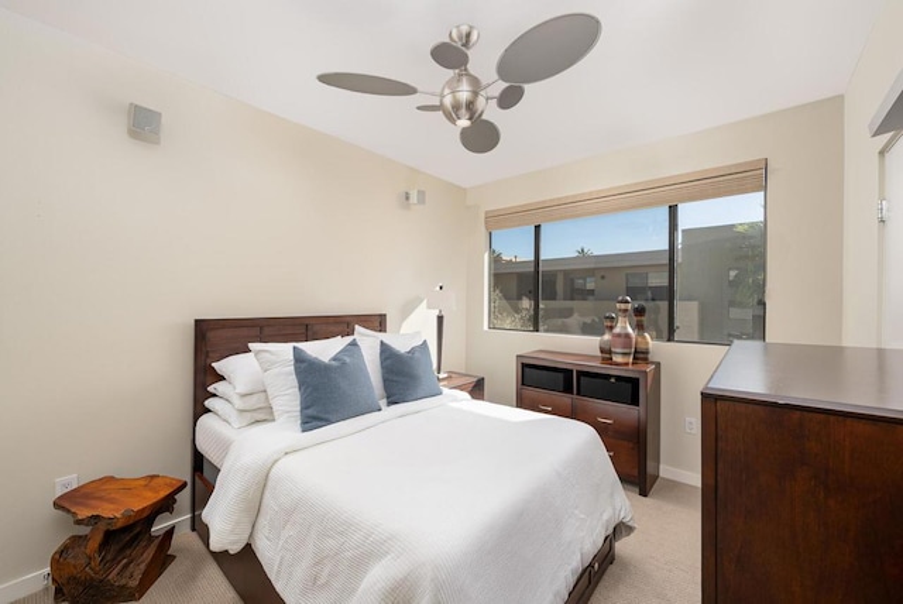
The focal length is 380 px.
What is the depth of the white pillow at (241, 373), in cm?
212.1
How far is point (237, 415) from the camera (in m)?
2.078
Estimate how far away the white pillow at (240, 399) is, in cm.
207.4
